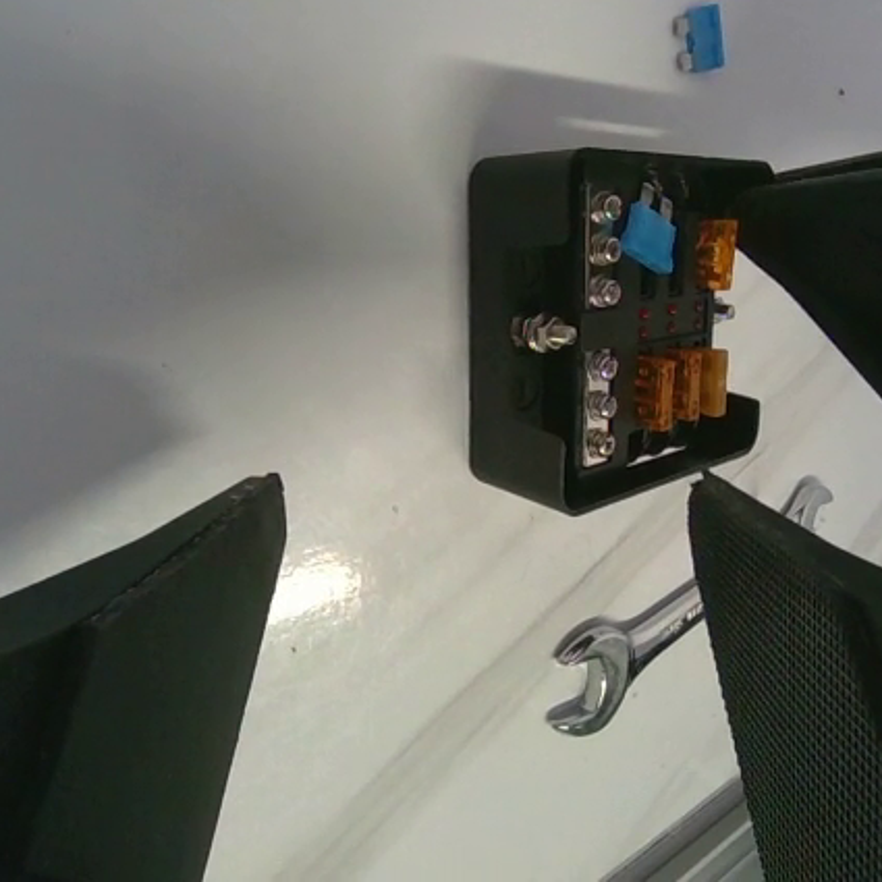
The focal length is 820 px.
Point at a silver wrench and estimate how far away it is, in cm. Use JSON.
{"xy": [617, 652], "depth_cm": 26.4}
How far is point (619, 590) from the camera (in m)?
0.266
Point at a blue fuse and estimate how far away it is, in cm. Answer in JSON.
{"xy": [700, 32], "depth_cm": 24.4}
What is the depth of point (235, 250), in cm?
16.1
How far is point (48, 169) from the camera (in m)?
0.137
